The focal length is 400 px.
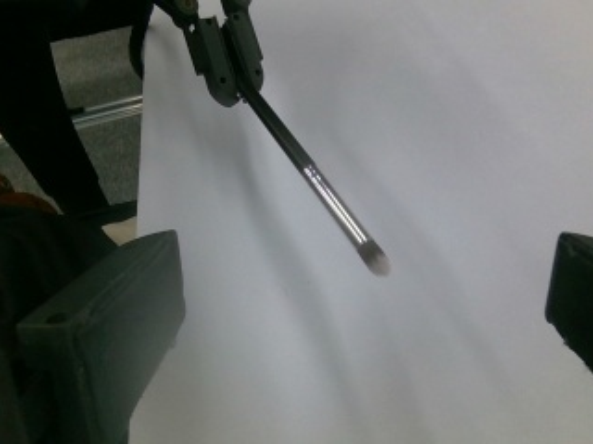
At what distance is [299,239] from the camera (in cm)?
22.8

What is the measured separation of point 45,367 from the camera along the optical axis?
0.191ft

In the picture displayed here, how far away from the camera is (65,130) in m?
0.436

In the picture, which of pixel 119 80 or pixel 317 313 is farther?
pixel 119 80

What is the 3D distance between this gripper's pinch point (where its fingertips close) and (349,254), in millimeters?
108

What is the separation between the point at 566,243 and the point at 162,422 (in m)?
0.182

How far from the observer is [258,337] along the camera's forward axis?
0.202 metres

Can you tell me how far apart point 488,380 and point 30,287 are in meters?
0.288

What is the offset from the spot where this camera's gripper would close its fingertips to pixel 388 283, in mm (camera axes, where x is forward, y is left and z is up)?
(94, -30, -24)

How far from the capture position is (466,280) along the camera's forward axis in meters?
0.199

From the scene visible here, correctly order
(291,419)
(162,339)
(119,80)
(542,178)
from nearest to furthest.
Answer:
(162,339) → (291,419) → (542,178) → (119,80)

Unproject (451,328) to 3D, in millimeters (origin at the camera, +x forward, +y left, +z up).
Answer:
(188, -75, -51)

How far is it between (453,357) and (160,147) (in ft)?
0.740

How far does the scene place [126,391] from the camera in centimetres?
7.0

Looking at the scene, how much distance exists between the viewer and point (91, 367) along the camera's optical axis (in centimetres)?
6.1

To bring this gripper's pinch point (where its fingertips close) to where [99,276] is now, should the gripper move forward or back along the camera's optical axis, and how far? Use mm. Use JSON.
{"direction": "back", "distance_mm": 38}

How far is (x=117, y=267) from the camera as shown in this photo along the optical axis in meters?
0.076

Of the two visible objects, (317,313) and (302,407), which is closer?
(302,407)

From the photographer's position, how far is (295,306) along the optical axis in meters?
0.208

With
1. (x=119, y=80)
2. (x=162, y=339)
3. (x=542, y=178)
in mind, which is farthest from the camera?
(x=119, y=80)

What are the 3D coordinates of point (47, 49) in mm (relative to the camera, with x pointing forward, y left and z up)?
(370, 218, 153)

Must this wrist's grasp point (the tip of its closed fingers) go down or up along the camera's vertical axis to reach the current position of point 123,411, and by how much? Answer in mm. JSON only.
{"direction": "down", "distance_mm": 23}

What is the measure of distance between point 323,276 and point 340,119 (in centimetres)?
11.6

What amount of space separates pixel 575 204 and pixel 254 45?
0.190 meters

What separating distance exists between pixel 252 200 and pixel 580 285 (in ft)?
0.628

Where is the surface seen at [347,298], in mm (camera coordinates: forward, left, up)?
(205, -27, -39)

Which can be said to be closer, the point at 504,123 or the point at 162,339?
the point at 162,339
